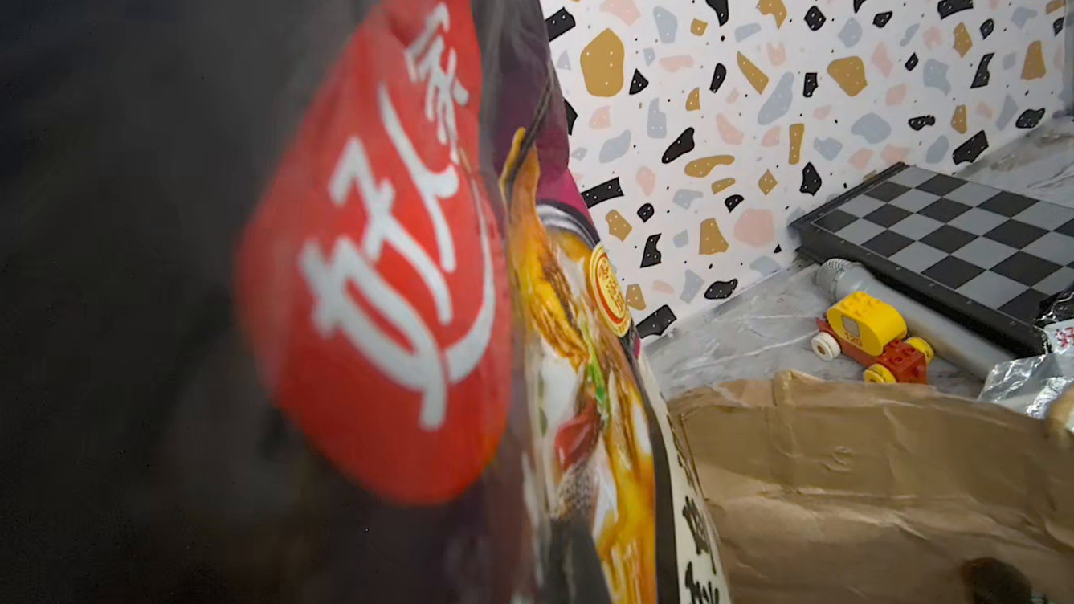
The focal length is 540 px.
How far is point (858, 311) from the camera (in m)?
0.514
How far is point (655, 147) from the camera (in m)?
0.635
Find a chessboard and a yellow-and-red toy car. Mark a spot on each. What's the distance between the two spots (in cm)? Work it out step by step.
Chessboard: at (982, 249), depth ≈ 55.0 cm
Yellow-and-red toy car: at (863, 329), depth ≈ 50.9 cm
Gap across the image ≈ 16.1 cm
Depth gap = 55.0 − 50.9 = 4.1 cm
Straight-line distance = √(gap across the image² + depth gap²) = √(16.1² + 4.1²) = 16.6 cm
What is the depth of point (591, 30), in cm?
57.0
